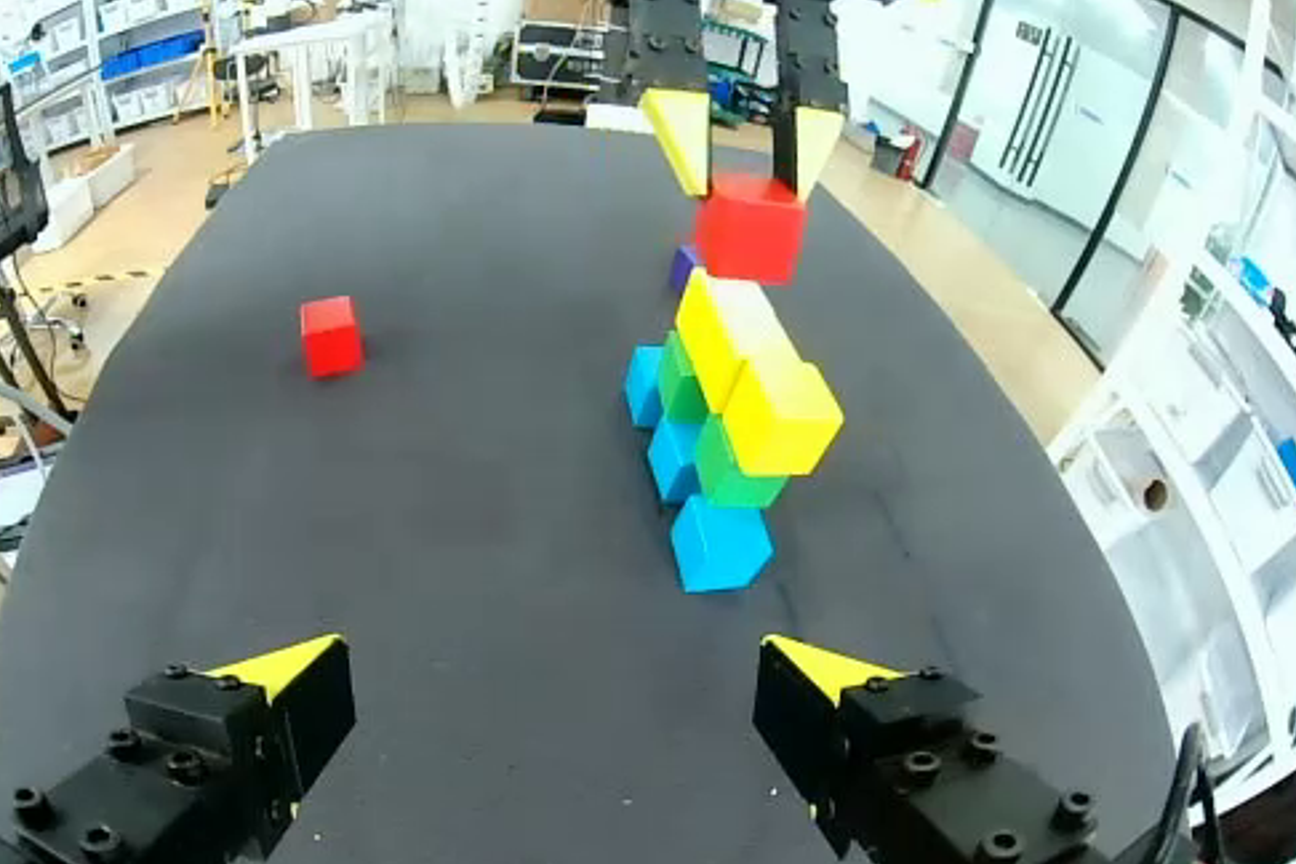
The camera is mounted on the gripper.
Input: Listing them right to left as the camera sees them, which should I name first, the blue cube at (721, 545) or the red cube at (329, 318)?
Output: The blue cube
Input: To slide the blue cube at (721, 545) toward the red cube at (329, 318), which way should I push it, right or left, from the camera's view?
Output: Left
